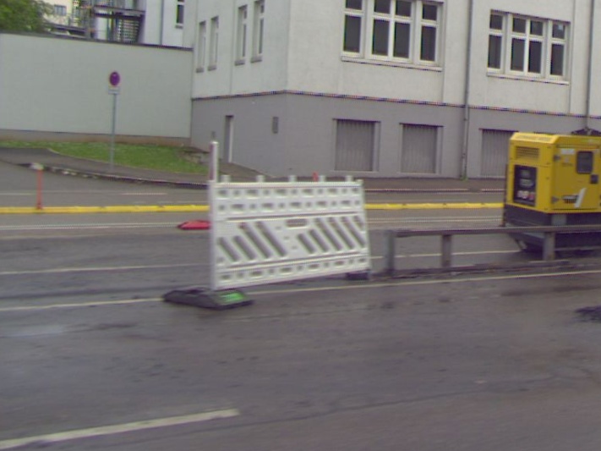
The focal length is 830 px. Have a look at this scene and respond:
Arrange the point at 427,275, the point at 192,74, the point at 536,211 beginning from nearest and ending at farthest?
the point at 427,275, the point at 536,211, the point at 192,74

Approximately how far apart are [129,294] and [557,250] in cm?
535

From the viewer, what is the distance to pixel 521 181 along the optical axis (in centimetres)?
1093

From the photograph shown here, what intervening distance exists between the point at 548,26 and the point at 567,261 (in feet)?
73.2

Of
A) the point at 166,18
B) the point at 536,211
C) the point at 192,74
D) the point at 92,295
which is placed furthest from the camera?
the point at 166,18

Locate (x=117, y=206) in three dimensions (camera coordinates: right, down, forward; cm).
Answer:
(-314, -35, 1578)

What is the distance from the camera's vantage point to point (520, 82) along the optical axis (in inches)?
1178

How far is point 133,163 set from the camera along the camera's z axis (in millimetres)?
27479

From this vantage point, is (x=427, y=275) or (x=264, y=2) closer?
(x=427, y=275)

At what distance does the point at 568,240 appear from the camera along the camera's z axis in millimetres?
10605

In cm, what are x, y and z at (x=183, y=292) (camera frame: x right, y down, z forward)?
(-100, 56, 788)

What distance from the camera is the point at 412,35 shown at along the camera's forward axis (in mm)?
28254

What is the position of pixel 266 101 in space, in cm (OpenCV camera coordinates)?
(-105, -398, 2827)

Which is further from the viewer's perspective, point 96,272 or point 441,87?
point 441,87

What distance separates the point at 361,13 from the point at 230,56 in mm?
6683

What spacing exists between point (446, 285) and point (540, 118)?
922 inches

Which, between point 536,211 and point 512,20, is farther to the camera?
point 512,20

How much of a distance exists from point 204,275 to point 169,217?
4.89 metres

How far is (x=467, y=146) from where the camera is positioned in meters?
29.5

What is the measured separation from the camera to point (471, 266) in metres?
9.71

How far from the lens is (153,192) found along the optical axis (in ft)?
66.7

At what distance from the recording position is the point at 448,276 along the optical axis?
9268 mm

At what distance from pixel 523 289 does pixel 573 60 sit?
891 inches
